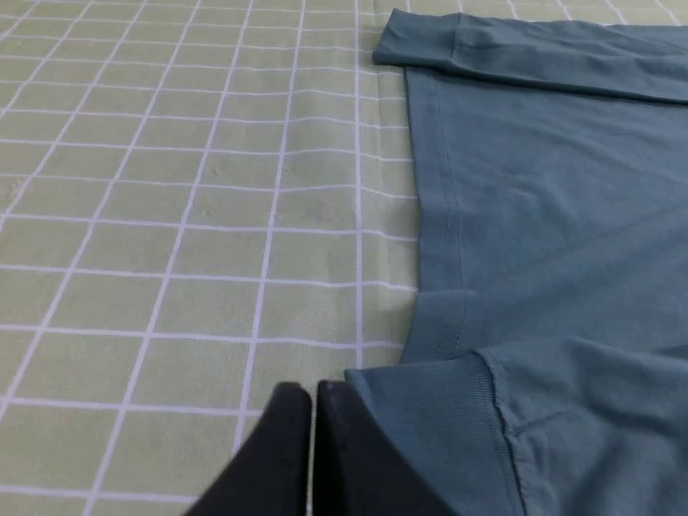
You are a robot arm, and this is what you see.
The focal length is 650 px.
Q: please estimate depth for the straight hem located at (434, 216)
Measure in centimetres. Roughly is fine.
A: Around 36 cm.
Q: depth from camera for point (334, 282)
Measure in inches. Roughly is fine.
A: 12 in.
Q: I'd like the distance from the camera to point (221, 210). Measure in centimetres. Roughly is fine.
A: Roughly 35 cm.
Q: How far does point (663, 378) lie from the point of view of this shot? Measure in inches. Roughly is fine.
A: I'd say 11 in.
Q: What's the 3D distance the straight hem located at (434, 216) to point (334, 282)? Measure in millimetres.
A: About 78 mm, straight-line.
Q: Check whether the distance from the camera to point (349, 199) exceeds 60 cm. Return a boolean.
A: False
